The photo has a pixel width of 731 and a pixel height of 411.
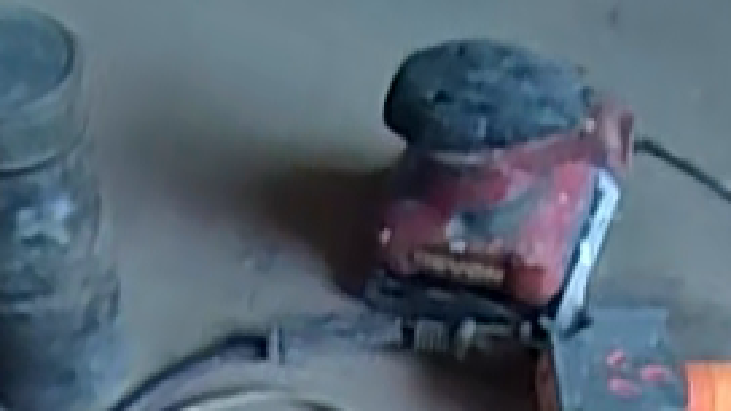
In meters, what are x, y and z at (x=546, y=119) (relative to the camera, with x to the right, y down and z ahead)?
(0.081, -0.039, 0.685)

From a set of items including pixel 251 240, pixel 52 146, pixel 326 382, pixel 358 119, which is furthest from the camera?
pixel 358 119

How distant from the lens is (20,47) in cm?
61.3

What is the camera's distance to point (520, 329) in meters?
0.740

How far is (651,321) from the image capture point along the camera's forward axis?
2.353ft

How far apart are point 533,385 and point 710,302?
110 mm

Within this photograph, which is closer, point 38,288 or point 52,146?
point 52,146

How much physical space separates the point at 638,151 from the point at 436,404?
153mm

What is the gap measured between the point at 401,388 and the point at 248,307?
9.4cm

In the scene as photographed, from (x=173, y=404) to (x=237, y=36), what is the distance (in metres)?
0.300

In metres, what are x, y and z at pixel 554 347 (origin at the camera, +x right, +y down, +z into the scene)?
(0.086, 0.065, 0.699)

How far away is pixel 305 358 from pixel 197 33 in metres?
0.306

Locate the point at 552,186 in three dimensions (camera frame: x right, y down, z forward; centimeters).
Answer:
(8.8, -0.9, 72.8)

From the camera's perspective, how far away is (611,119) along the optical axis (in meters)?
0.684

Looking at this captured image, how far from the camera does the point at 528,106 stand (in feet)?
2.250

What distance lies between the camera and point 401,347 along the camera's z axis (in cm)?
75.2

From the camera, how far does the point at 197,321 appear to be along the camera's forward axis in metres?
0.778

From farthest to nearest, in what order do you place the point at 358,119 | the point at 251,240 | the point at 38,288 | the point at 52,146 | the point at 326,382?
the point at 358,119, the point at 251,240, the point at 326,382, the point at 38,288, the point at 52,146

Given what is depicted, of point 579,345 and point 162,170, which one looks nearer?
point 579,345

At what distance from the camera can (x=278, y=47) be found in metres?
0.942

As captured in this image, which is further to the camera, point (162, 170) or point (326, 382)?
point (162, 170)

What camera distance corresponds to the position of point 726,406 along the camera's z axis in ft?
2.297

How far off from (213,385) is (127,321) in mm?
61
